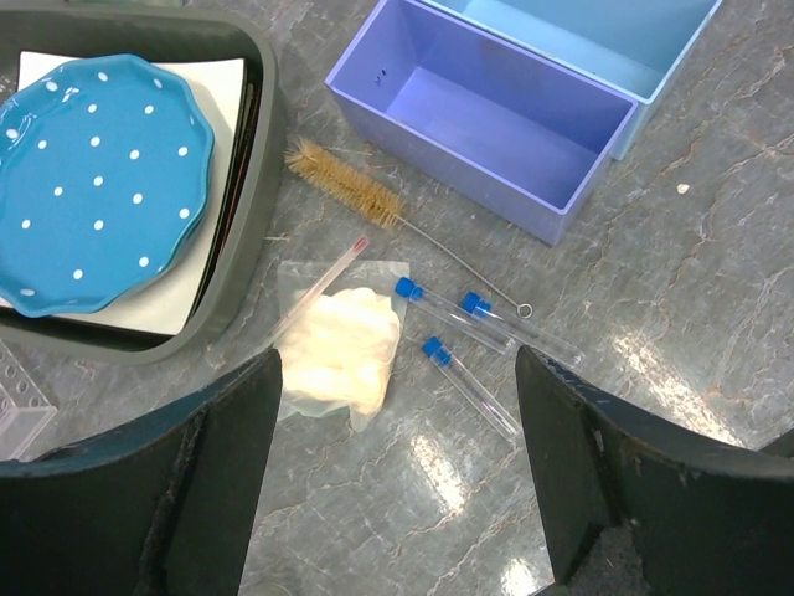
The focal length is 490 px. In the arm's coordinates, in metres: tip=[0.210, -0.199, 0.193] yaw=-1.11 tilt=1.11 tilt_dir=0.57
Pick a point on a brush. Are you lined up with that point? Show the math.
Brush: at (324, 170)
Where the gripper would land if it went straight down: (460, 386)
Offset right in the picture ≈ -0.089 m
Offset up in the picture ≈ 0.153 m
Picture right, in the arm's axes = (cos(yaw), sin(yaw)) = (cos(-1.11), sin(-1.11)) = (0.445, -0.896)
Picture up, in the arm's axes = (-sin(yaw), cos(yaw)) = (0.896, 0.445)
Move = offset right * picture right + offset up * picture up = -0.089 * (0.445, -0.896) + 0.153 * (0.896, 0.445) = (0.097, 0.148) m
Target = tip + move = (0.210, -0.199) + (0.097, 0.148) = (0.307, -0.051) m
Distance to move = sqrt(0.097^2 + 0.148^2) = 0.177 m
Lined up (within 0.02 m)? 0.177 >= 0.02, so no
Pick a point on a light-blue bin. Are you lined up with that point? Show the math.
Light-blue bin: at (627, 44)
Where the gripper would land if it went straight down: (460, 386)
Offset right in the picture ≈ 0.121 m
Offset up in the picture ≈ 0.222 m
Picture right, in the arm's axes = (cos(yaw), sin(yaw)) = (cos(-1.11), sin(-1.11)) = (0.445, -0.896)
Picture up, in the arm's axes = (-sin(yaw), cos(yaw)) = (0.896, 0.445)
Move = offset right * picture right + offset up * picture up = 0.121 * (0.445, -0.896) + 0.222 * (0.896, 0.445) = (0.253, -0.010) m
Target = tip + move = (0.210, -0.199) + (0.253, -0.010) = (0.463, -0.209) m
Distance to move = sqrt(0.253^2 + (-0.010)^2) = 0.253 m
Lined up (within 0.02 m)? 0.253 >= 0.02, so no
